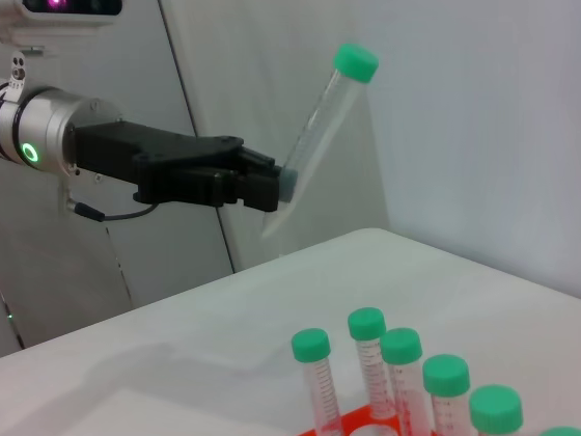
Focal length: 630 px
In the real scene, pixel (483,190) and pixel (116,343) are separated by 44 centimetres, point to point.
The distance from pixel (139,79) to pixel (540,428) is 193 centimetres.
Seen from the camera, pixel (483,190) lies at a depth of 70 centimetres.
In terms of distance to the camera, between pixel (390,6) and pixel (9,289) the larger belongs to pixel (9,289).
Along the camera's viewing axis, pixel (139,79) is 214 centimetres out.
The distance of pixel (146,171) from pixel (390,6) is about 47 centimetres.
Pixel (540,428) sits 45 centimetres from the camera.
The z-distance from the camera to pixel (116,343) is 71 centimetres.
